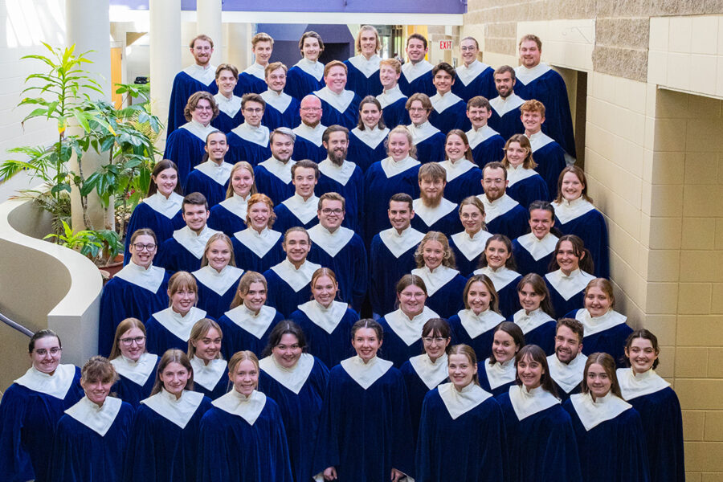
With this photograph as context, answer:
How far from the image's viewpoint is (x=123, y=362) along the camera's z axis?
5910 mm

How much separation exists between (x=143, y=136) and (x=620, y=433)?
4.55 m

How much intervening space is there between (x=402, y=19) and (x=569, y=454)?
8978mm

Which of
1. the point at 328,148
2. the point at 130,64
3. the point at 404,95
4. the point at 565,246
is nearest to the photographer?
the point at 565,246

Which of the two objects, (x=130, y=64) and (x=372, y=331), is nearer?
(x=372, y=331)

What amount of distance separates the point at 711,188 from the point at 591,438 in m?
1.78

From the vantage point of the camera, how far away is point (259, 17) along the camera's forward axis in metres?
13.6

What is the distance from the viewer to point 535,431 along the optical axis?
17.8ft

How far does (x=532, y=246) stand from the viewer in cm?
691

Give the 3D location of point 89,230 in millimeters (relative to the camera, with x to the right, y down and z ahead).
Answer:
(-2195, -88, 8164)

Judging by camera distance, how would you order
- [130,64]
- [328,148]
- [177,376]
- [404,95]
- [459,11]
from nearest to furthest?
[177,376] < [328,148] < [404,95] < [459,11] < [130,64]

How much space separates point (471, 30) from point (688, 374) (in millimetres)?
7987

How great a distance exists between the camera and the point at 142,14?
1387 centimetres

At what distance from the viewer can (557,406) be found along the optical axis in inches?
213

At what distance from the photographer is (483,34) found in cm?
1259

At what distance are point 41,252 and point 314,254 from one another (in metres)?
2.15

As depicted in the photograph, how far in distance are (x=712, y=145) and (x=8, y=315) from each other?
5.61 metres

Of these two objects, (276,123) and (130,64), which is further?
(130,64)

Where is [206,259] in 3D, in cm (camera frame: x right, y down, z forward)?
(-104, 12, 677)

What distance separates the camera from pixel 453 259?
21.7ft

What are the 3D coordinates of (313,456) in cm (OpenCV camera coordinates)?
(-27, 122, 572)

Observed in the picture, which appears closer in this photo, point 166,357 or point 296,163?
point 166,357

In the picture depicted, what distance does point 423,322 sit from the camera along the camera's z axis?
20.2ft
